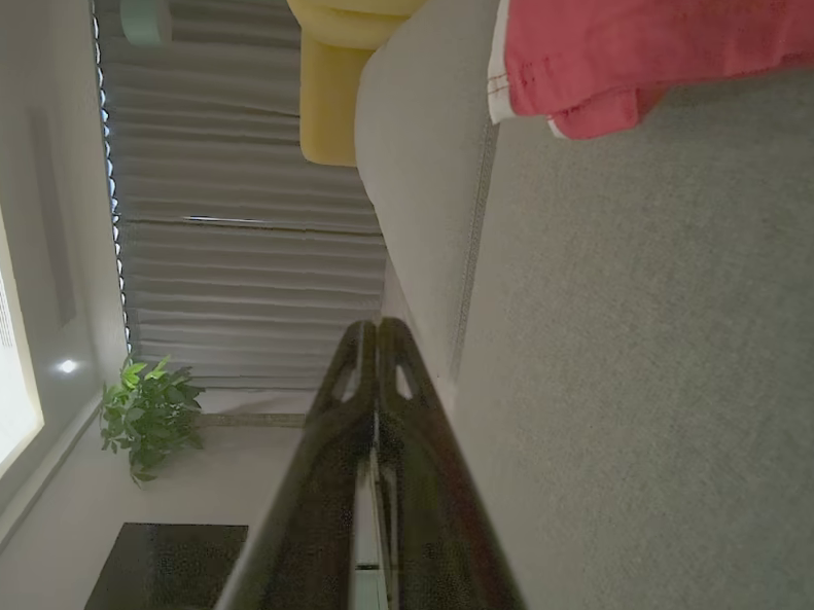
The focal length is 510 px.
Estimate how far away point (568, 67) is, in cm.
16.0
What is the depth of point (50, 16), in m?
3.111
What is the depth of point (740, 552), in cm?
14.4
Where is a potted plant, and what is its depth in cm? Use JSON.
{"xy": [149, 401], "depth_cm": 334.5}
